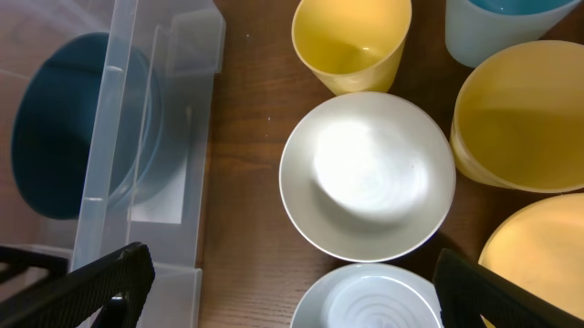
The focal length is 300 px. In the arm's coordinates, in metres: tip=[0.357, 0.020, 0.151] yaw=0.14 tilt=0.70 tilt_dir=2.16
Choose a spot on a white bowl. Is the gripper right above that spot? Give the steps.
White bowl: pixel (368, 173)
Where the gripper would land: (350, 243)
Error right in the picture ≈ 0.012 m
Error up in the picture ≈ 0.055 m
Picture right, in the arm's axes = (cos(yaw), sin(yaw)) = (cos(0.14), sin(0.14)) = (0.990, 0.140)
Picture up, in the arm's axes = (-sin(yaw), cos(yaw)) = (-0.140, 0.990)
Move = error right · picture right + error up · picture up = 0.012 · (0.990, 0.140) + 0.055 · (-0.140, 0.990) = (0.004, 0.056) m
Target = tip + move = (0.357, 0.020) + (0.004, 0.056) = (0.361, 0.076) m
Length of the move = √(0.004² + 0.056²) = 0.056 m
Lined up (within 0.02 m)? 0.056 ≥ 0.02, so no
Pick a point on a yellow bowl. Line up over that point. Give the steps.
Yellow bowl: pixel (532, 254)
Where the gripper would land: (350, 243)
Error right in the picture ≈ 0.118 m
Error up in the picture ≈ -0.006 m
Picture right, in the arm's axes = (cos(yaw), sin(yaw)) = (cos(0.14), sin(0.14)) = (0.990, 0.140)
Picture up, in the arm's axes = (-sin(yaw), cos(yaw)) = (-0.140, 0.990)
Move = error right · picture right + error up · picture up = 0.118 · (0.990, 0.140) + (-0.006) · (-0.140, 0.990) = (0.118, 0.011) m
Target = tip + move = (0.357, 0.020) + (0.118, 0.011) = (0.475, 0.031) m
Length of the move = √(0.118² + 0.011²) = 0.119 m
Lined up to begin with (within 0.02 m)? 0.119 ≥ 0.02, so no
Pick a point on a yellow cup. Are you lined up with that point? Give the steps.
Yellow cup: pixel (349, 32)
Where the gripper would land: (350, 243)
Error right in the picture ≈ 0.005 m
Error up in the picture ≈ 0.169 m
Picture right, in the arm's axes = (cos(yaw), sin(yaw)) = (cos(0.14), sin(0.14)) = (0.990, 0.140)
Picture up, in the arm's axes = (-sin(yaw), cos(yaw)) = (-0.140, 0.990)
Move = error right · picture right + error up · picture up = 0.005 · (0.990, 0.140) + 0.169 · (-0.140, 0.990) = (-0.019, 0.168) m
Target = tip + move = (0.357, 0.020) + (-0.019, 0.168) = (0.338, 0.188) m
Length of the move = √((-0.019)² + 0.168²) = 0.169 m
Lined up (within 0.02 m)? 0.169 ≥ 0.02, so no
